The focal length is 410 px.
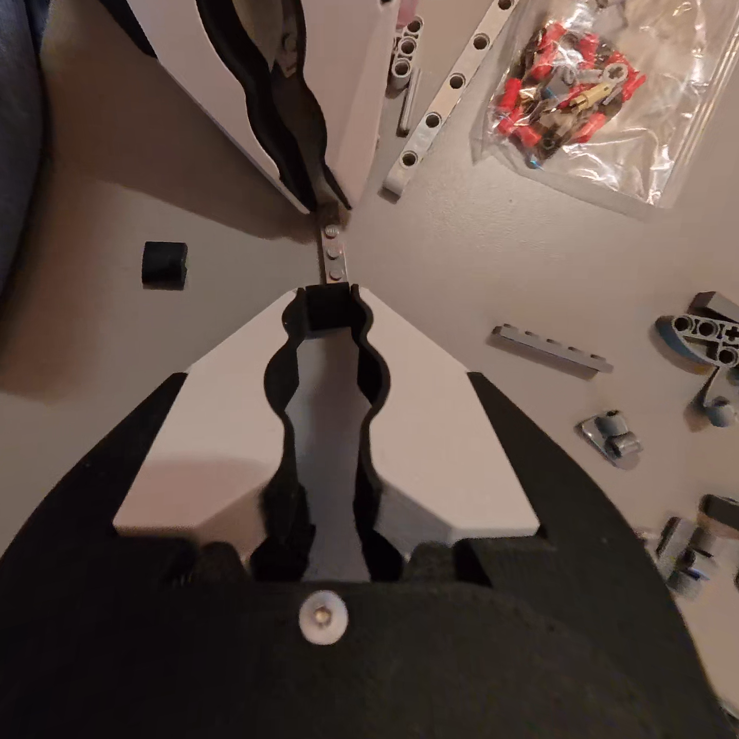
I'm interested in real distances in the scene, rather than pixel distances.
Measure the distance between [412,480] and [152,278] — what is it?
13.2 centimetres

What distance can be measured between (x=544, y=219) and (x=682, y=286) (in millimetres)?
54

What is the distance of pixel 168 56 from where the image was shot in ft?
0.322

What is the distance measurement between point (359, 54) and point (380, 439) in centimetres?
8.9

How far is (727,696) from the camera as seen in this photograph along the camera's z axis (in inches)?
6.80

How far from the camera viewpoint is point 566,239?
0.518 feet

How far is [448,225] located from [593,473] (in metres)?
0.106

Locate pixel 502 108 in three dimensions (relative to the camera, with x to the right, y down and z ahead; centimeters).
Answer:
(4.7, -9.4, 14.5)

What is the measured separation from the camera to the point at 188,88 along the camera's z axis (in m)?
0.105

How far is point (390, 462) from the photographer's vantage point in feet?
0.250

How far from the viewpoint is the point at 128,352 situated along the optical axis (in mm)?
158

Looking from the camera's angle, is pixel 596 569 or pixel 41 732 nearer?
pixel 41 732

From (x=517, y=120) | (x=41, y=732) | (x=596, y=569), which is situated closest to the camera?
(x=41, y=732)

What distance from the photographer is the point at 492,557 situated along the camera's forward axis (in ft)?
0.212

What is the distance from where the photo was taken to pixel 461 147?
154mm

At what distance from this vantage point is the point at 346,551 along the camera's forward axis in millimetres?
167

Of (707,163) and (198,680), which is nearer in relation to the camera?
(198,680)

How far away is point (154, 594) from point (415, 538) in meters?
0.040

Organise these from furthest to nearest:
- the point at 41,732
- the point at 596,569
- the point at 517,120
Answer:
the point at 517,120, the point at 596,569, the point at 41,732

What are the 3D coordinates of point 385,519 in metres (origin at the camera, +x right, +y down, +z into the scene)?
(0.002, 0.026, 0.076)

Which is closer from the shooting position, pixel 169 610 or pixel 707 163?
pixel 169 610

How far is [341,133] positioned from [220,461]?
92 millimetres

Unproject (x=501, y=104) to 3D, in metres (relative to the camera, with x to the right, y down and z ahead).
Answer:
(0.047, -0.096, 0.147)
